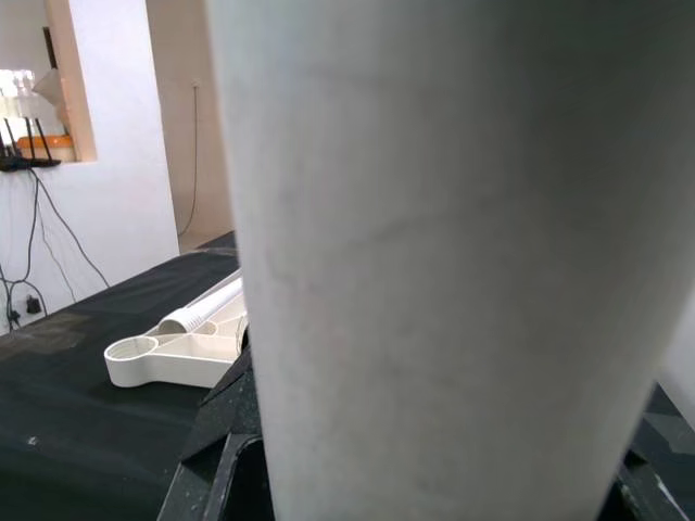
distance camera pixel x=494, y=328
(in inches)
Measured from the camera, pixel x=494, y=328 is 1.9 in away.
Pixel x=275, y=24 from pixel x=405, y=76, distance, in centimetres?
The actual distance between pixel x=275, y=24 and pixel x=405, y=76 is close to 1.4 cm.
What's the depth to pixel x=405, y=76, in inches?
Pixel x=405, y=76 appears at a camera distance of 1.6 in.
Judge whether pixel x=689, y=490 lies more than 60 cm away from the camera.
nope
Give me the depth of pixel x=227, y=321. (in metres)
The range from the camera to pixel x=227, y=321 is 0.562 m.
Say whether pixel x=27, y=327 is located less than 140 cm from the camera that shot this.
yep
